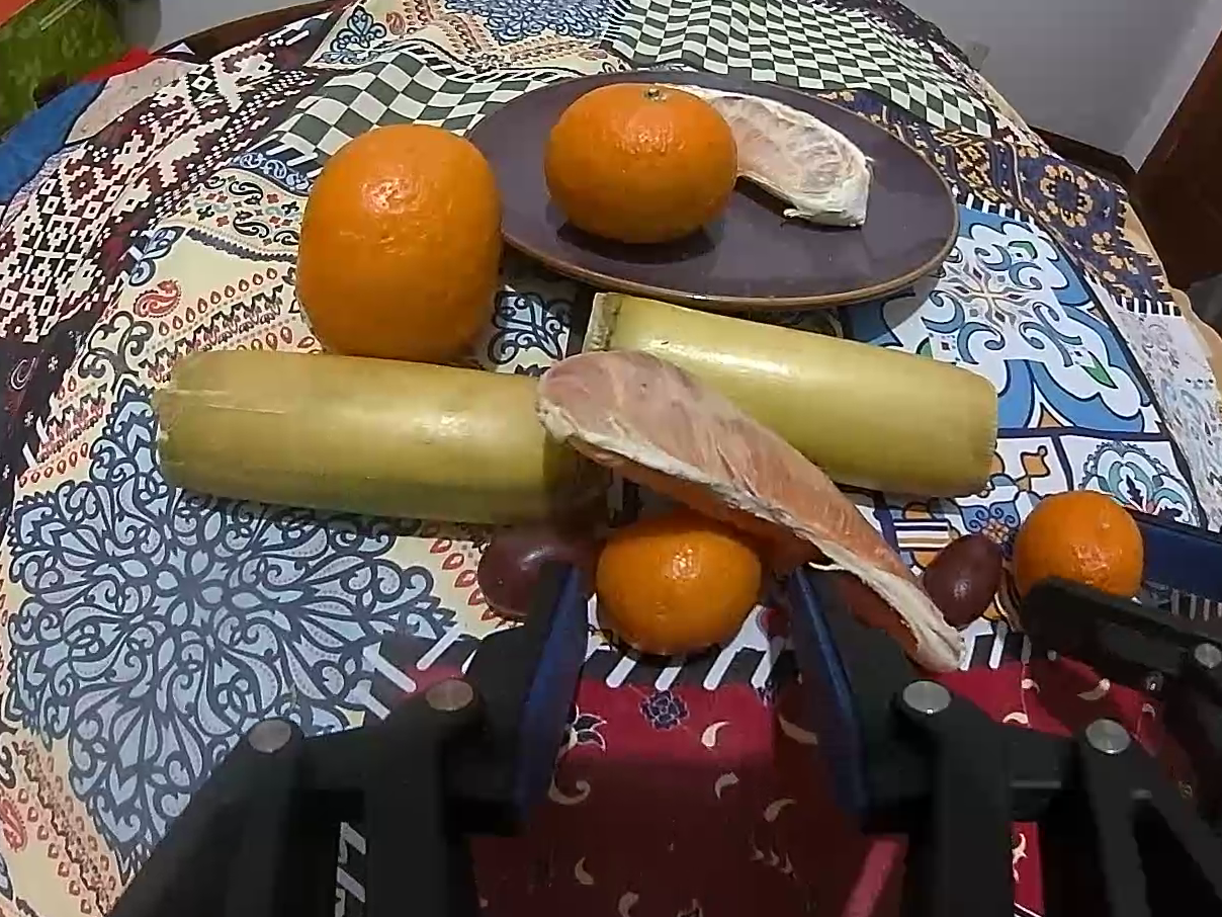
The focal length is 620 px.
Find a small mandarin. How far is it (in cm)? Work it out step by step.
Position in the image: (680, 579)
Opposite edges: (600, 551), (745, 618)
Span in pixels = √((745 - 600)² + (618 - 551)²) = 160 px
Physical span ≈ 3.2 cm
Depth = focal length · physical span / span in pixels = 620 · 3.2 / 160 = 12.4 cm
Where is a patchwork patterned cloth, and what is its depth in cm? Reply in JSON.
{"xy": [184, 579], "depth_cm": 10.8}
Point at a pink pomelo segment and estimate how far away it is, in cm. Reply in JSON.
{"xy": [740, 478], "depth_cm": 11.3}
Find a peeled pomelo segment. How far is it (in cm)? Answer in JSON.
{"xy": [806, 159], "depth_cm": 22.6}
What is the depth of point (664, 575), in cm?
11.6
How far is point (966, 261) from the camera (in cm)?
23.3
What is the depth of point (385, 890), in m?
0.044
